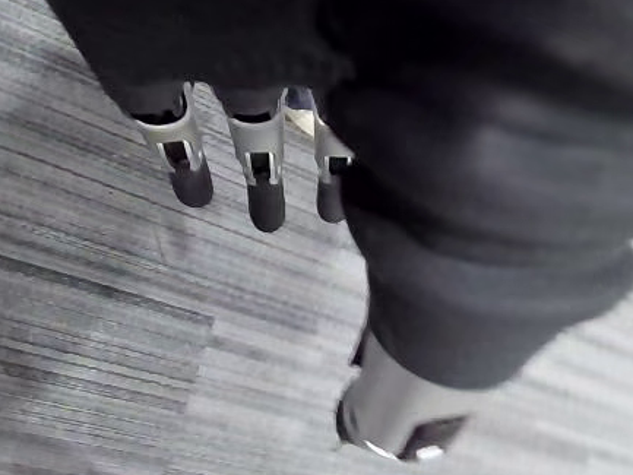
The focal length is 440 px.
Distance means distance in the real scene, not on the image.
distance the point at <610, 275> and the point at <236, 212> Answer: 505 millimeters
From the camera, how far is the point at <236, 212>? Answer: 561 millimeters
Let me know the depth of the point at <348, 472>. Answer: 565 millimeters
Depth of the point at <50, 361> from the viewer? Answer: 475 millimeters
What's the spatial distance between the point at <348, 472> and the point at <12, 85>? Answer: 604 millimeters
